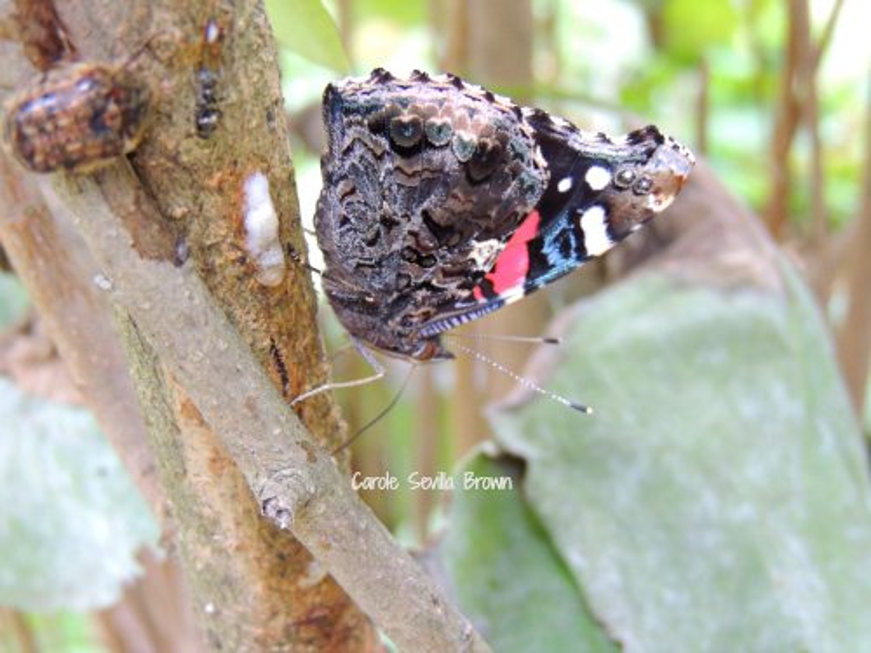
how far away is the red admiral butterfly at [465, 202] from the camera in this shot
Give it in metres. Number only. 0.136
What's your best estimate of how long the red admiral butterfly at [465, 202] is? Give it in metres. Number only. 0.035
